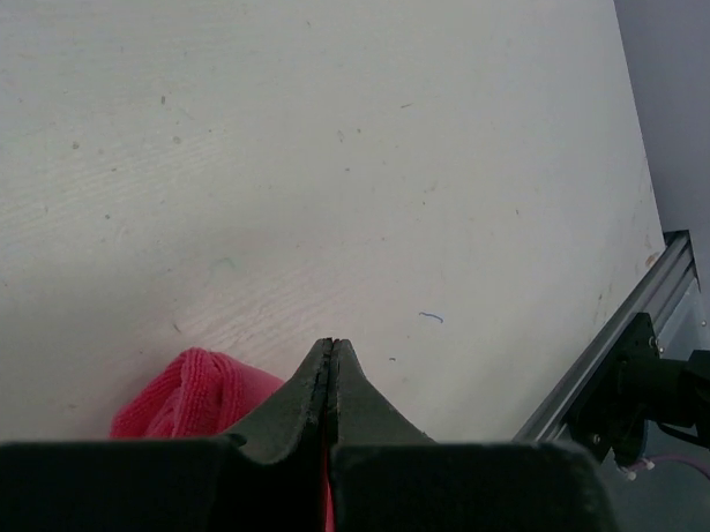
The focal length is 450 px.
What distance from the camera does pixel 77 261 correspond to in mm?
184

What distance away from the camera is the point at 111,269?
0.192 meters

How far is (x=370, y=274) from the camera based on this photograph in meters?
0.278

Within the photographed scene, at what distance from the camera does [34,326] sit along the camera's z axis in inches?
6.86

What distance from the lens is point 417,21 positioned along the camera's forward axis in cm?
31.5

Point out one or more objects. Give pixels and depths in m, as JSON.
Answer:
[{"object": "pink-red towel", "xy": [186, 391], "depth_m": 0.171}]

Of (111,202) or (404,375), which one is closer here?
(111,202)

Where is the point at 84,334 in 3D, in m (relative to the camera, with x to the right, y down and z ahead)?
(-0.111, 0.028, 0.185)

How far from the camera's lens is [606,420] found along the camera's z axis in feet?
1.417

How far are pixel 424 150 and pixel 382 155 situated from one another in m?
0.040

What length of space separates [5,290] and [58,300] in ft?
0.057

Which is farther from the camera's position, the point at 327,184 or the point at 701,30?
the point at 701,30

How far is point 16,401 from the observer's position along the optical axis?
0.557 feet

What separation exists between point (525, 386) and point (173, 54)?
347 mm

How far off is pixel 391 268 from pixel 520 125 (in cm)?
19.8

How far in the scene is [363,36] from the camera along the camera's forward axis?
0.931 ft

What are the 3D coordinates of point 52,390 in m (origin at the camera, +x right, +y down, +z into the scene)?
(-0.120, 0.049, 0.177)

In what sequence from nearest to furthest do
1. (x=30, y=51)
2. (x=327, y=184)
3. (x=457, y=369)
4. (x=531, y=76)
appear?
(x=30, y=51) < (x=327, y=184) < (x=457, y=369) < (x=531, y=76)
